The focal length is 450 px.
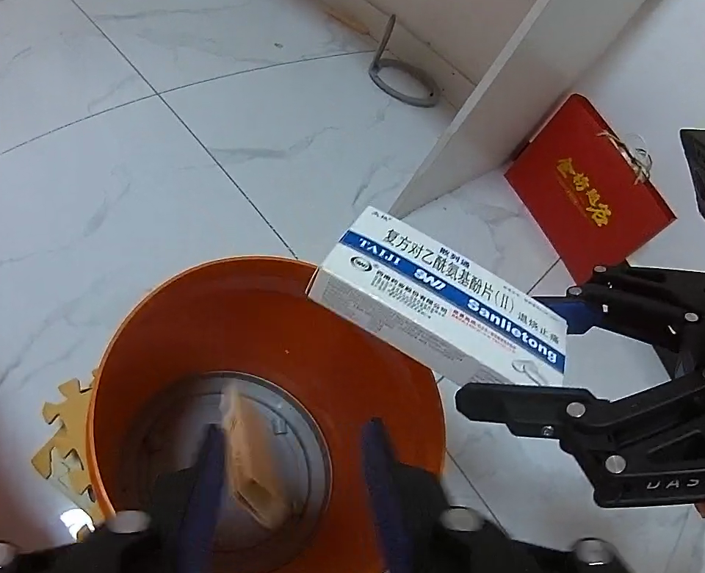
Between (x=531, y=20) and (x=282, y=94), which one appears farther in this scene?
(x=282, y=94)

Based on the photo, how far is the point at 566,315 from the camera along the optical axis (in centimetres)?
20.3

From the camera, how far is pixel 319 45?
1152mm

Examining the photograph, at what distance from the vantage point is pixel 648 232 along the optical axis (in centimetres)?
85.5

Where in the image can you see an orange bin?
[148,354]

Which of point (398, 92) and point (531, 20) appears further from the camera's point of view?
point (398, 92)

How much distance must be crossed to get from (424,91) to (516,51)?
2.245 feet

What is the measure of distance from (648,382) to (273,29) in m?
1.388

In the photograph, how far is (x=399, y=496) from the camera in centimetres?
8.2

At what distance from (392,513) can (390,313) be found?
0.099m

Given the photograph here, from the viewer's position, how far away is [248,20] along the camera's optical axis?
1110 mm

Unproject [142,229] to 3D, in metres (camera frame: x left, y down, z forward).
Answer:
(0.332, -0.097, 0.666)

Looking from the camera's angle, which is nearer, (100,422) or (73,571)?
(73,571)

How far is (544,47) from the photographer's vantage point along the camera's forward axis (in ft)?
1.955

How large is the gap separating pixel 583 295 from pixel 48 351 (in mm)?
618

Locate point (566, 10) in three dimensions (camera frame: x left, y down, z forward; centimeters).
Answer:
(-32.8, -41.0, 52.2)

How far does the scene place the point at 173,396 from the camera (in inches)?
18.05

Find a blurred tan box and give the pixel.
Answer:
[254, 462]

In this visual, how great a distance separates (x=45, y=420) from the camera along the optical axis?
1.535ft
